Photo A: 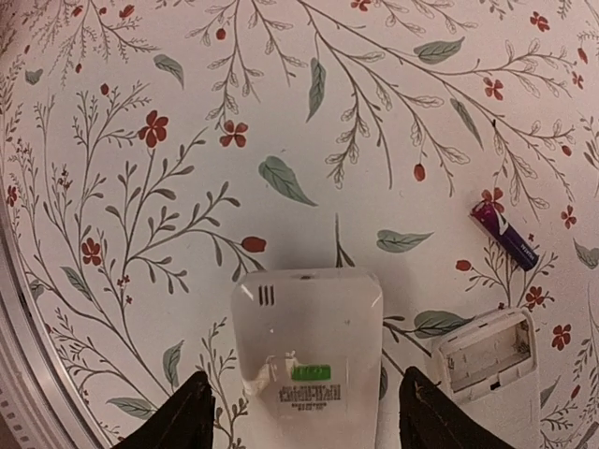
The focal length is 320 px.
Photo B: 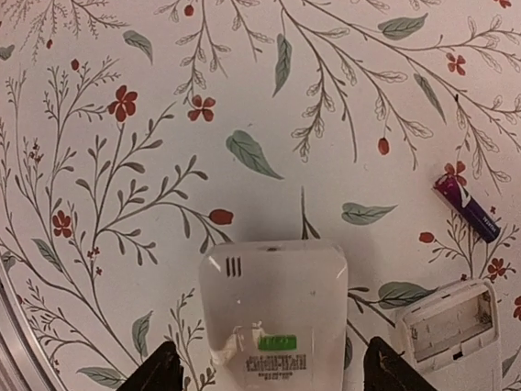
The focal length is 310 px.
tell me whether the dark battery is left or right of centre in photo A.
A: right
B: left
A
